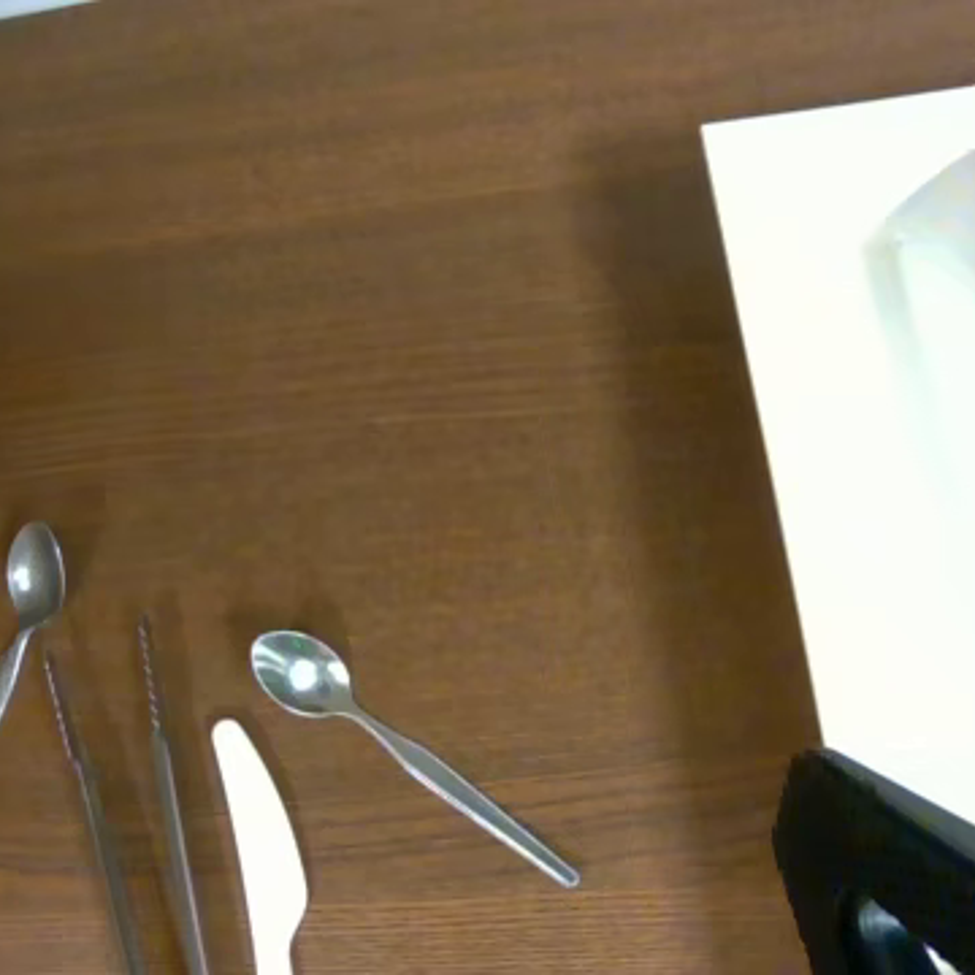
Scrolling through this picture from its lower end, which of the utensil seen at (296, 664) or the white plastic knife seen at (272, 870) do you come across first?
Answer: the white plastic knife
Is it true that the utensil seen at (296, 664) is anywhere but the left half of the image?
Answer: no
